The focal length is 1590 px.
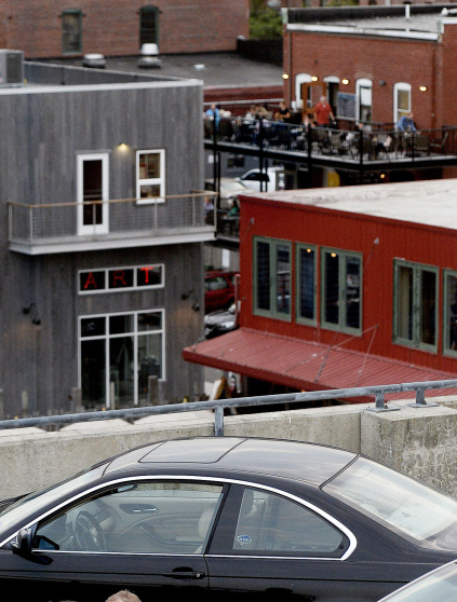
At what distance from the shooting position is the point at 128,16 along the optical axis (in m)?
73.0

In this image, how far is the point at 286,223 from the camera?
35976 mm

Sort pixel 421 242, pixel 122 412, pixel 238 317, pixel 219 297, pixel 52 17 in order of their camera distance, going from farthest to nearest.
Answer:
pixel 52 17 → pixel 219 297 → pixel 238 317 → pixel 421 242 → pixel 122 412

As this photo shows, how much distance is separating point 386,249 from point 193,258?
11027 mm

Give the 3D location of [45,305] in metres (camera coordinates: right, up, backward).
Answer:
(-4.76, -0.13, -41.32)

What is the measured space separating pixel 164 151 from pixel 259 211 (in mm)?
6669

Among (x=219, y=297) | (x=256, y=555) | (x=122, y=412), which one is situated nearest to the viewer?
(x=256, y=555)

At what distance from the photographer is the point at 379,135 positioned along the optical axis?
46941 mm

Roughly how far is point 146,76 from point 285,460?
36.0 metres

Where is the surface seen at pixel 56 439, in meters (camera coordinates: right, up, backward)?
(-1.33, -1.07, -12.29)

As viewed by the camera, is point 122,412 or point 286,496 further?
point 122,412

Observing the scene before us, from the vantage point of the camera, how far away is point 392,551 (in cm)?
880

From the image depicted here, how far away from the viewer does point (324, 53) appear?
54504mm

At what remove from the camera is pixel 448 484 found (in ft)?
42.4

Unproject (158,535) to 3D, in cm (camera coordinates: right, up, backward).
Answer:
(-40, -134, -910)

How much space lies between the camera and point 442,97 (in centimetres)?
4977

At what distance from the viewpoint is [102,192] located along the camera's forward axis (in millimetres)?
41805

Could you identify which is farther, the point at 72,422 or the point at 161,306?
the point at 161,306

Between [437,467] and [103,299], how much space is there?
2975cm

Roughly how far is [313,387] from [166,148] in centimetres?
1186

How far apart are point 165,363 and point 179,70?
2802cm

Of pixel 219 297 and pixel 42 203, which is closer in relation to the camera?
pixel 42 203

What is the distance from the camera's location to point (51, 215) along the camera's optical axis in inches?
1604
